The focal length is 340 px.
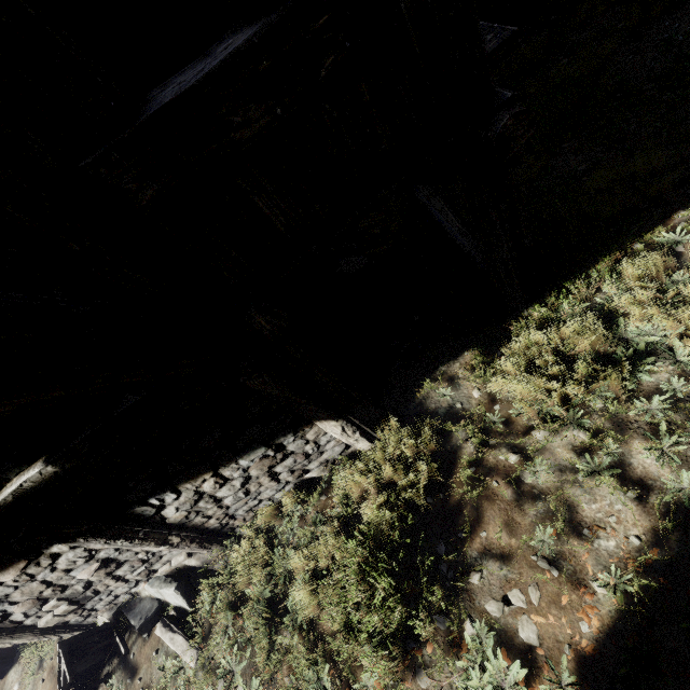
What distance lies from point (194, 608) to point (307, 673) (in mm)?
1750

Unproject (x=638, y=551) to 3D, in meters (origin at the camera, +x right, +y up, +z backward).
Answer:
(1.97, -1.38, -2.31)

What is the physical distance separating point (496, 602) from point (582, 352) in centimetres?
224

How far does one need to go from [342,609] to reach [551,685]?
1.63m

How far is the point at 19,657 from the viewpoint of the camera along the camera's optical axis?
552 centimetres

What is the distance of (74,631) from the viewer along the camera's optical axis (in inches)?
184

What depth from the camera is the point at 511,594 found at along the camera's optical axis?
2559 mm

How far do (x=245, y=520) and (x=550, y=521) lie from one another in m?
3.37

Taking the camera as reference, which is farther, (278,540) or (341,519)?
(278,540)

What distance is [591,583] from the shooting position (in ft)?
7.71

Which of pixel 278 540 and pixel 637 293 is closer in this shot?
pixel 637 293

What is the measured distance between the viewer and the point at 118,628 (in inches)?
176

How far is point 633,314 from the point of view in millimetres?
3006

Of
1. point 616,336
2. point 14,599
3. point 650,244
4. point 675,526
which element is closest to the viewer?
point 675,526

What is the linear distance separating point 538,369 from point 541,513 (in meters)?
1.24

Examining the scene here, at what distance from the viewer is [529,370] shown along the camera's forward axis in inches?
131

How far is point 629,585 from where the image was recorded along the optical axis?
221 centimetres

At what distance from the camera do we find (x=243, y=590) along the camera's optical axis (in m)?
3.83

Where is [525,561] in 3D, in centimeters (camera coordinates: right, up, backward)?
(138, -165, -263)

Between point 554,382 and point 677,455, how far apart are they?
2.95 ft

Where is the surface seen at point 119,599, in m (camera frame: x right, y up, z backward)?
(-3.01, -3.40, -4.60)

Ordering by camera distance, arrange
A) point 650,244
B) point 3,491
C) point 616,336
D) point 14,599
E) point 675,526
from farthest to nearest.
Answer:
1. point 14,599
2. point 650,244
3. point 616,336
4. point 3,491
5. point 675,526
